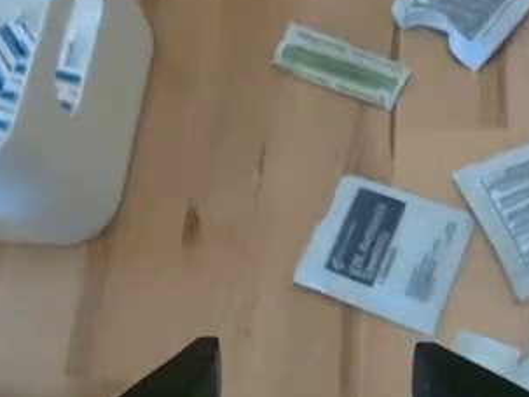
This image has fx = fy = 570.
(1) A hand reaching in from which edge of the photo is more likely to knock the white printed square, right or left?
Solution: right
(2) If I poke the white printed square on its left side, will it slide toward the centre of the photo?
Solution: no
